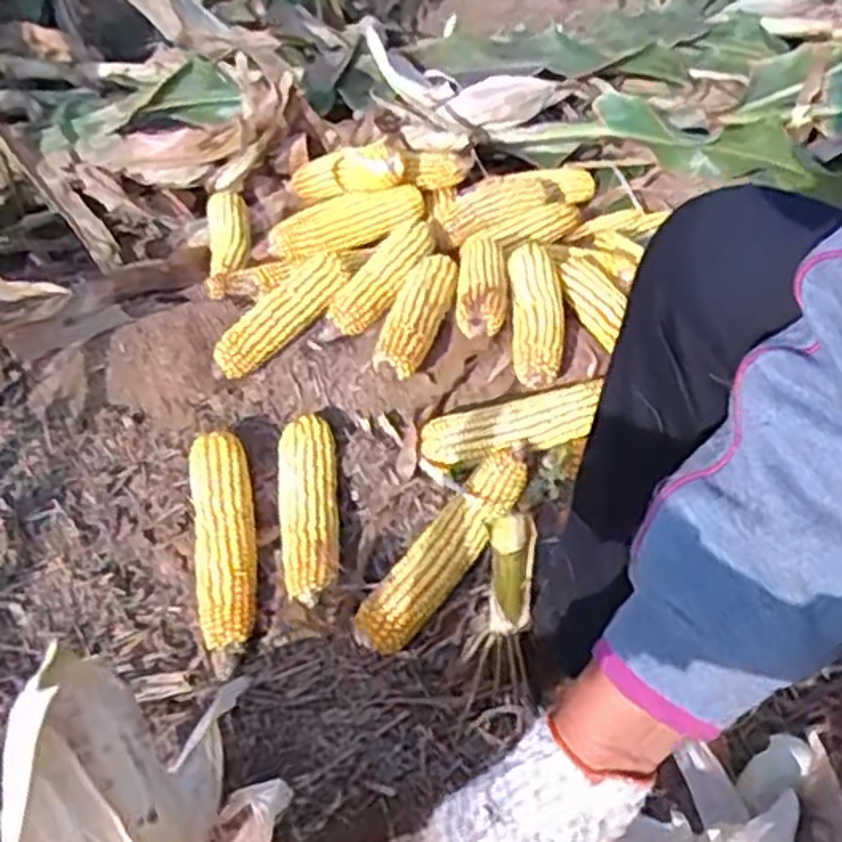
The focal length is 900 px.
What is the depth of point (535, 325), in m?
0.952
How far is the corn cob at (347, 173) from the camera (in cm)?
122.1
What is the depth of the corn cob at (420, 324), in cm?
96.2
